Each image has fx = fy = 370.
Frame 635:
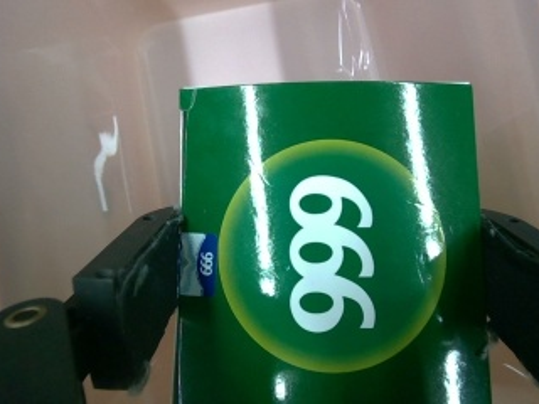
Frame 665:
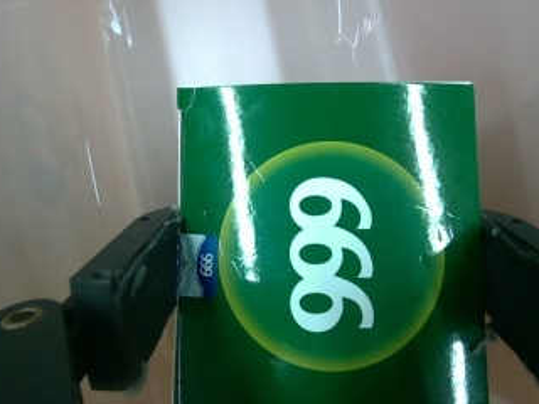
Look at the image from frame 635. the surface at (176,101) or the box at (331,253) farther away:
the surface at (176,101)
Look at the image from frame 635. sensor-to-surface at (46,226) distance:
12.1 centimeters
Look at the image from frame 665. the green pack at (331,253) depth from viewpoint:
8.8 centimeters
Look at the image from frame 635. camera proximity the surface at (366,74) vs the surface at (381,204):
the surface at (381,204)
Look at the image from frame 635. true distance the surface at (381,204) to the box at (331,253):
1.6 centimeters
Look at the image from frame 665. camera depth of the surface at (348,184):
8.8 centimeters
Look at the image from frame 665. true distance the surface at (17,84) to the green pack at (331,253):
19.7 centimeters
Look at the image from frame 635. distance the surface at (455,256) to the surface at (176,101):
18.8 centimeters
